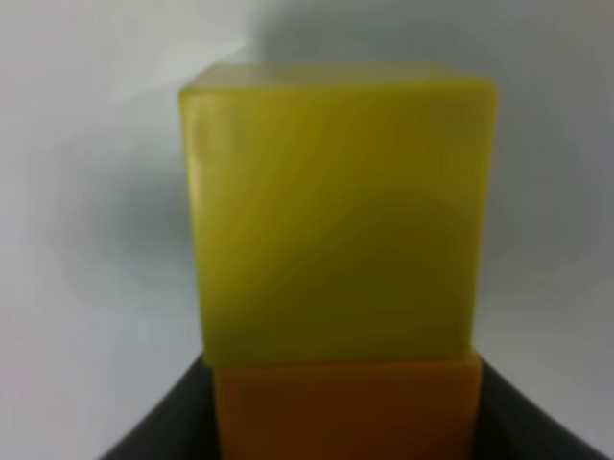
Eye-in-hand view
Guess how far pixel (313, 209) is from the lens. Give it in cm. Answer: That's 9.2 centimetres.
If I'm looking through this camera, how far away is pixel (459, 441)? Give it in cm. Answer: Maybe 10.6 centimetres.
Next: pixel (17, 360) or pixel (216, 49), which is closer to the camera? Answer: Pretty sure it's pixel (216, 49).
What's the distance between pixel (216, 49) and pixel (548, 31)? Give it in cm. Answer: It's about 8.0 centimetres.
How distant is pixel (313, 209) from pixel (30, 195)? Give it in cm. Answer: Looks like 9.9 centimetres.
what is distance of pixel (30, 195) to the camera
Give it in cm. Answer: Somewhere near 15.7 centimetres.
Estimate how far from the lens pixel (548, 31) is. Give it in cm. Answer: Approximately 14.0 centimetres.
What's the spatial distance between pixel (459, 441) and pixel (107, 195)? Give it in cm. Answer: Roughly 10.6 centimetres.
